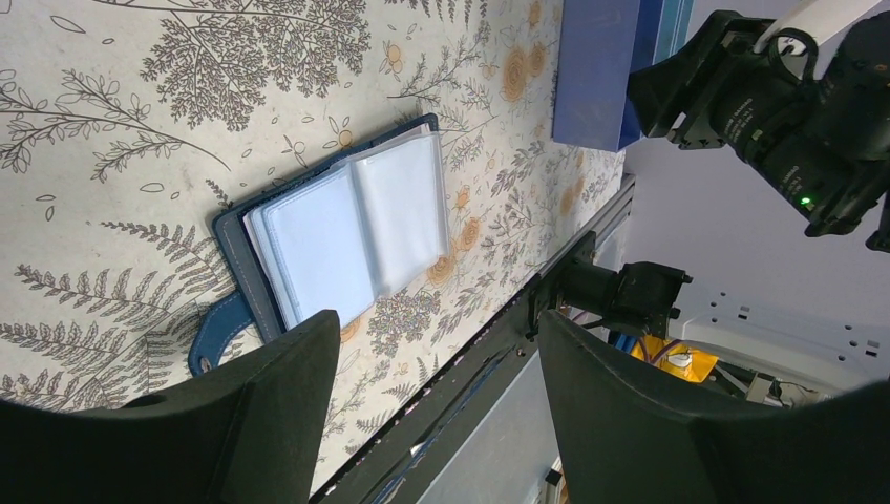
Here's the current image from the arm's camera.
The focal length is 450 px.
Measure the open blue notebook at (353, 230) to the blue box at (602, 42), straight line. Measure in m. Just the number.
0.308
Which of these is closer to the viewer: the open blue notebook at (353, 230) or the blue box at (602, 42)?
open blue notebook
